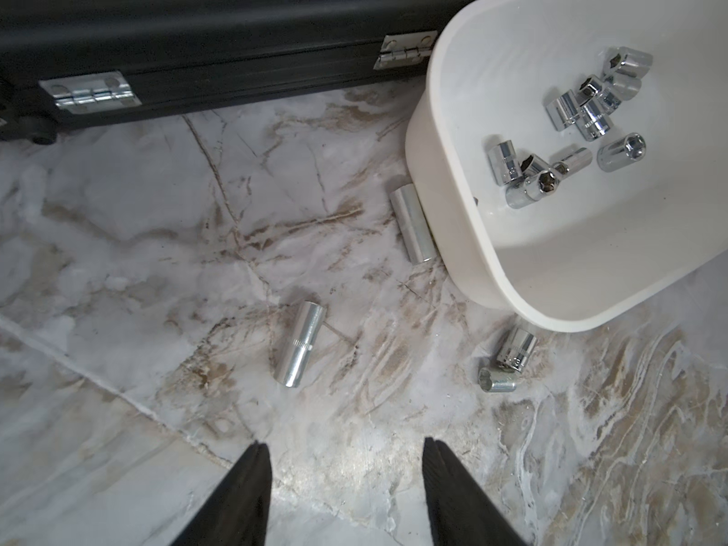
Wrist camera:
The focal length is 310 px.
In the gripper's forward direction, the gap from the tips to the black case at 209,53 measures 0.109m.
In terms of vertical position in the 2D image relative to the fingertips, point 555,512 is further down.
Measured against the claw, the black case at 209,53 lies left.
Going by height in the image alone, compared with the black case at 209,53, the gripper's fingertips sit lower.
